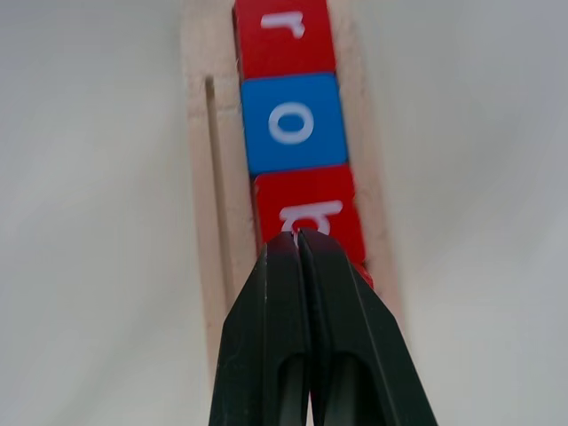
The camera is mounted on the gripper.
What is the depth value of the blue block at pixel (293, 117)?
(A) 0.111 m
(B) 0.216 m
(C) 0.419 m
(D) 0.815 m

(A) 0.111 m

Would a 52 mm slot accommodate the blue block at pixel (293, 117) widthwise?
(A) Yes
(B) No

(A) Yes

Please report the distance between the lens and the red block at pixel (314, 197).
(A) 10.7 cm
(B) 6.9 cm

(A) 10.7 cm

